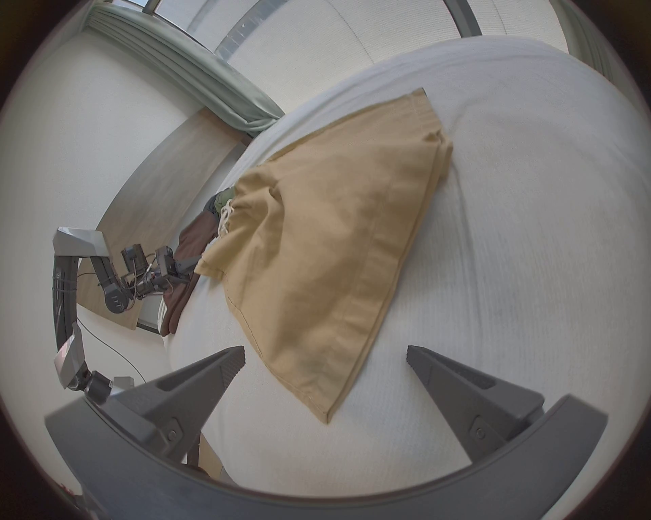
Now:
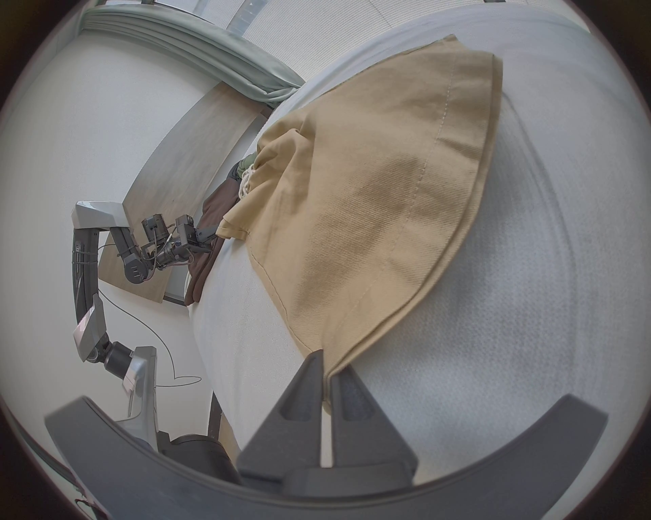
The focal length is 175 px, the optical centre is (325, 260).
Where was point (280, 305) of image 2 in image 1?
[257, 348]
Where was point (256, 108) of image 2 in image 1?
[236, 136]
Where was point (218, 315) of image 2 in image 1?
[197, 350]
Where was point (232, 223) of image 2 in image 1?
[210, 264]
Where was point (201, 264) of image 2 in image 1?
[178, 295]
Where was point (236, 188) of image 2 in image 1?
[213, 223]
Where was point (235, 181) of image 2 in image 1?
[212, 215]
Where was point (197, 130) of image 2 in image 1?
[178, 154]
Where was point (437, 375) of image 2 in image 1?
[376, 406]
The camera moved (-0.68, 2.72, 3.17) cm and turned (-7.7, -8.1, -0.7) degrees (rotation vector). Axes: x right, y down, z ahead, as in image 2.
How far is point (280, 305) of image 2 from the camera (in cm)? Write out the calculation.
Same point in image 1: (257, 348)
Lens distortion: too large to triangulate
Depth ≈ 15.3 cm
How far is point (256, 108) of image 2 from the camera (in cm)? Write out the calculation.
Same point in image 1: (236, 136)
Lens distortion: too large to triangulate
Depth ≈ 95.8 cm
